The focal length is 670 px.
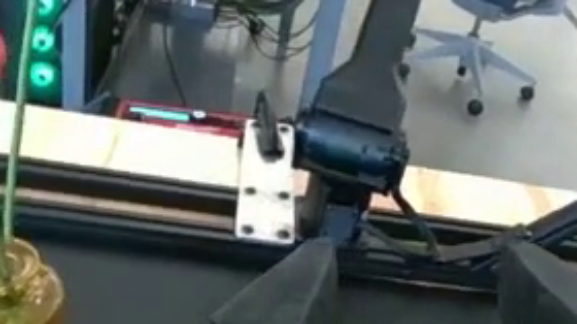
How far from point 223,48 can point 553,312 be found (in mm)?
2450

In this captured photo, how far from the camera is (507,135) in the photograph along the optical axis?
8.403 ft

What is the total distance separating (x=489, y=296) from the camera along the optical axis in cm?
57.3

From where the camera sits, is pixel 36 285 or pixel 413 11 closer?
pixel 36 285

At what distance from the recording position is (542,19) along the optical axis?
12.207 ft

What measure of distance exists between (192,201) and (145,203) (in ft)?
0.13

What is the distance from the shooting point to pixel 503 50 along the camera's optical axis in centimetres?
324.4

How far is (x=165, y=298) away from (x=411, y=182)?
0.951ft

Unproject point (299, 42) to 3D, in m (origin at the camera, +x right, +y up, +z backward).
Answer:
(0.051, 0.464, -2.604)

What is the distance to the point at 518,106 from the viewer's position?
9.112 feet

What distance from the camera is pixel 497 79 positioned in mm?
2959

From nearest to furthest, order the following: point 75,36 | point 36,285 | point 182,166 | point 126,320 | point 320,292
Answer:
point 320,292 → point 36,285 → point 126,320 → point 182,166 → point 75,36

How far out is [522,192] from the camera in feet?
2.31

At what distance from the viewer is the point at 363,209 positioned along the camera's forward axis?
558 mm

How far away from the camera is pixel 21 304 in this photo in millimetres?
398

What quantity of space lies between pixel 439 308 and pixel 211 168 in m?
0.25

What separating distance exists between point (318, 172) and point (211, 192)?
121mm

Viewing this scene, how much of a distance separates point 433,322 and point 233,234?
0.18m

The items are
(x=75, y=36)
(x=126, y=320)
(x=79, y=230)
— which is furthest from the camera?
(x=75, y=36)

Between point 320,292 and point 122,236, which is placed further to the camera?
point 122,236

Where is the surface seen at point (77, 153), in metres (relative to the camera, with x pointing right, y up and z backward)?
(-0.192, 0.008, -0.640)

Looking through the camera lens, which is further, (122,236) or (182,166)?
(182,166)

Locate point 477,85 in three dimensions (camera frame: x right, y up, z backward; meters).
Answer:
(0.801, 0.323, -2.759)
